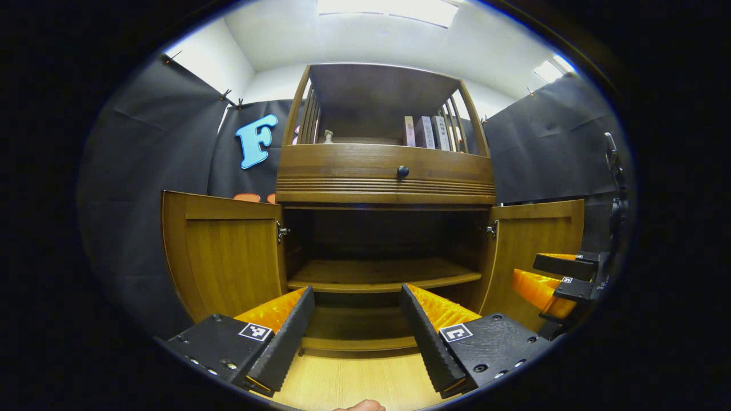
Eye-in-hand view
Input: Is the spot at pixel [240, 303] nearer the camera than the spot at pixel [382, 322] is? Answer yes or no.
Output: yes
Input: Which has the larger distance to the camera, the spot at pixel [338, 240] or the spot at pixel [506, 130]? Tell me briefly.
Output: That would be the spot at pixel [506, 130].
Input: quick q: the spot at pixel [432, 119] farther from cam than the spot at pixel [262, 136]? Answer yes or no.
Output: no
